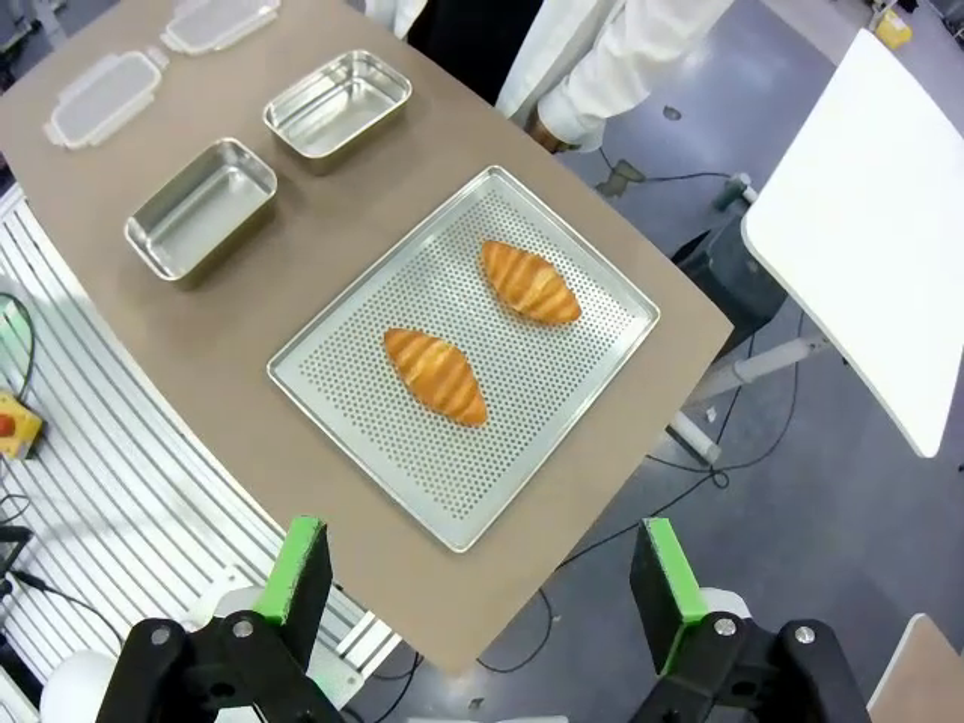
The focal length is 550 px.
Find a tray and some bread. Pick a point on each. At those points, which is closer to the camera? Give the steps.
Tray: pixel (603, 324), depth: about 68.9 cm
Bread: pixel (436, 377), depth: about 58.6 cm
Compare the depths: 58.6 < 68.9
Answer: bread
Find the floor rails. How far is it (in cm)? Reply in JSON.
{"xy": [106, 497], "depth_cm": 64.6}
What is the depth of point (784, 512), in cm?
165.2
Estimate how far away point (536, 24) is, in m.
0.654
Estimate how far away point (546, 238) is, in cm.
70.3
